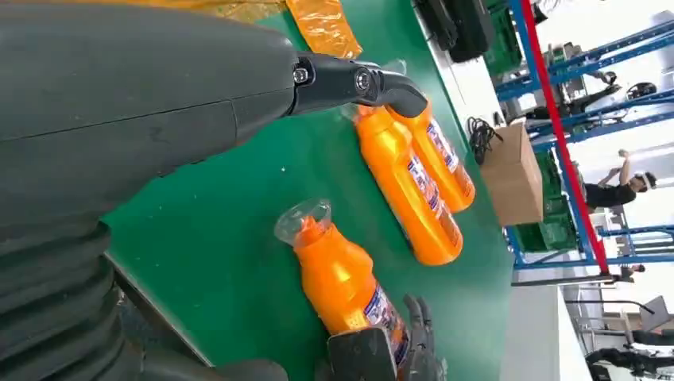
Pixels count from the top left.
the camera and the point at (315, 294) more than 70 centimetres apart?
no
Please identify which of the point at (302, 295) and the point at (164, 332) is nearest the camera.
the point at (164, 332)
How far does the point at (249, 17) lie from the point of view of this shot (centimeters)? A rough figure will do. Say it as you would aloud.
thirty-seven centimetres
For this image, determine the depth of the point at (361, 286). In centimeters, please. A rough figure will do. Say it as you would aloud.
thirty-three centimetres
What's the camera's distance to the point at (346, 312) (centimeters)? A rough figure will do. Say it as you would aloud.
thirty-two centimetres
If you stretched a string from the point at (249, 17) straight to the point at (315, 294), how long would it be (centimeters)? A rough figure will do. Say it as you would aloud.
thirty centimetres
If I'm looking through this camera, how far away is the point at (160, 333) (centimeters)? A rough figure will do. Say it as you would aloud.
twenty-six centimetres
